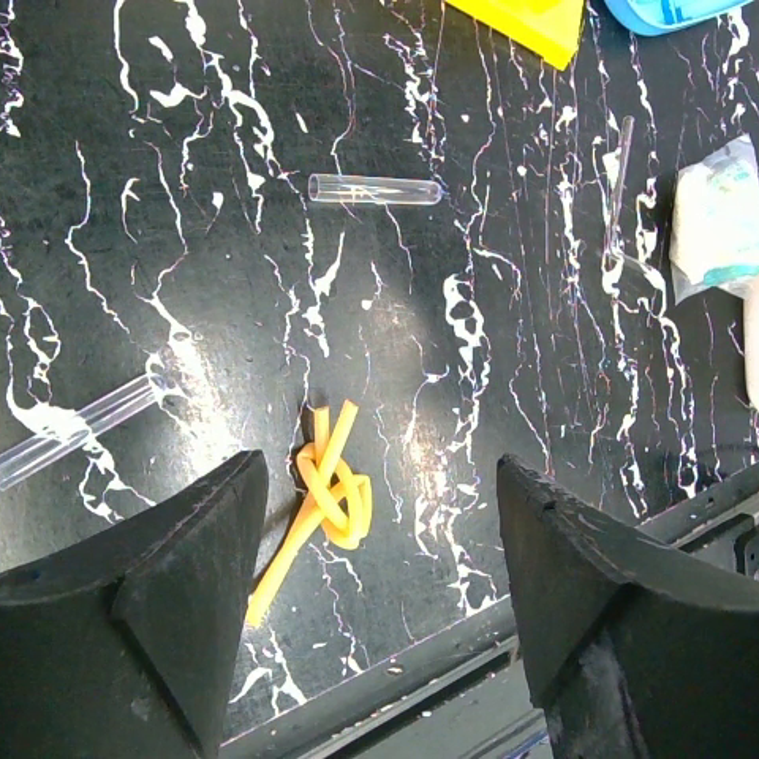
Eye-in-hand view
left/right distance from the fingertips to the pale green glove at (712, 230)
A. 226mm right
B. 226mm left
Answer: A.
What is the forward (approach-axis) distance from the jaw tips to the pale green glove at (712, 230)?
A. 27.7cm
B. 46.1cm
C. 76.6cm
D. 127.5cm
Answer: A.
